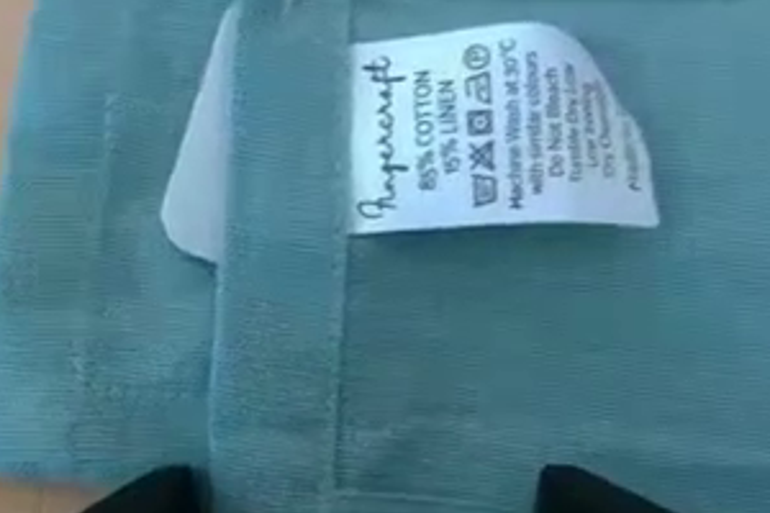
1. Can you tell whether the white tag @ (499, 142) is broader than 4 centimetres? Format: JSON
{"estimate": false}
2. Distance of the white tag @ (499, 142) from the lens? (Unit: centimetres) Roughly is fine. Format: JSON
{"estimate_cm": 11}
